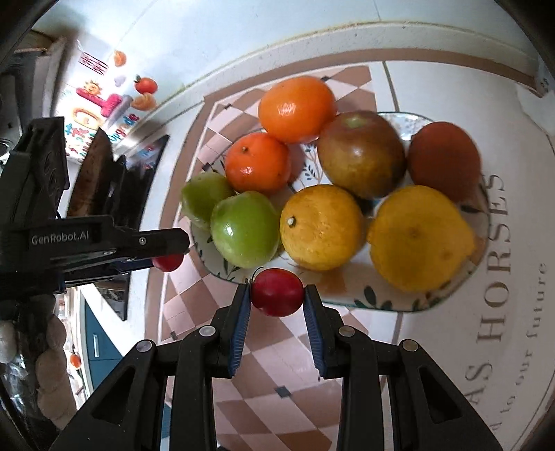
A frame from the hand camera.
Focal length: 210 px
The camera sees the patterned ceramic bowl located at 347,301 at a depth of 13.1 cm.
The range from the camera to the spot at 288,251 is 13.6 cm.
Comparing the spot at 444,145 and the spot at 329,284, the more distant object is the spot at 329,284.
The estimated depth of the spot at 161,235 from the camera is 13.1 cm.
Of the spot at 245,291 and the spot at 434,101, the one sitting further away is the spot at 434,101.
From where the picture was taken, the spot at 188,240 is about 15.0 cm away.
